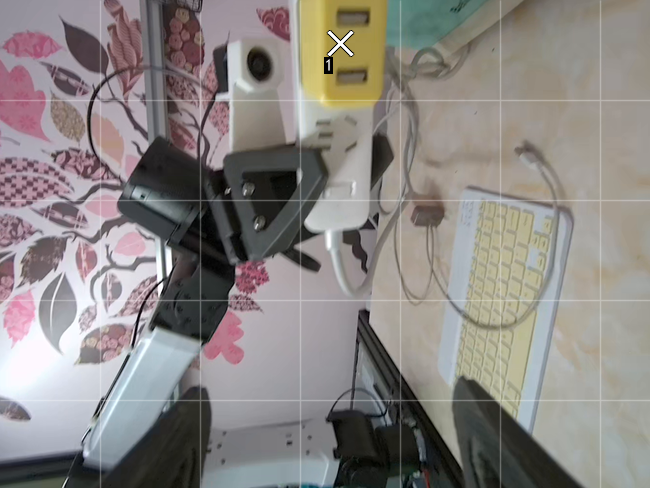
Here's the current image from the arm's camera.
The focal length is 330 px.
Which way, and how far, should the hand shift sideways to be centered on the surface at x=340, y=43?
Roughly 0.3 cm to the right for the surface at x=340, y=43.
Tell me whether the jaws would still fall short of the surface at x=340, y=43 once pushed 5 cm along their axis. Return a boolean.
true
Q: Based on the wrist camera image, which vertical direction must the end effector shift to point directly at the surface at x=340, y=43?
Shift up, then it points at the surface at x=340, y=43.
